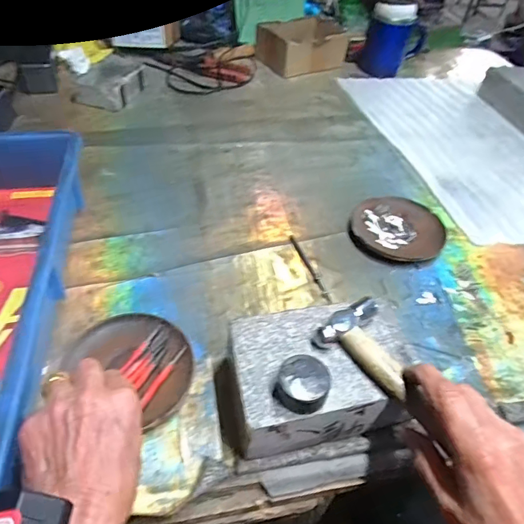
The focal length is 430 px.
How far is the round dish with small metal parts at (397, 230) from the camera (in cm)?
54.3
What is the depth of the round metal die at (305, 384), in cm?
31.6
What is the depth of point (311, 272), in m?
0.49
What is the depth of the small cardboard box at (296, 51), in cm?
88.8
